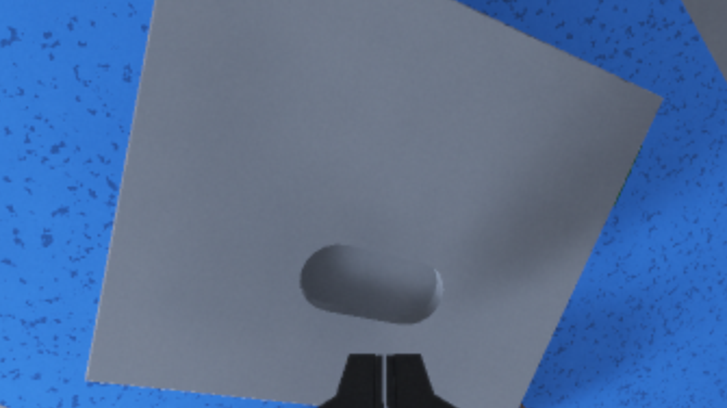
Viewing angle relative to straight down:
19°
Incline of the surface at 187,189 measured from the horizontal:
0°
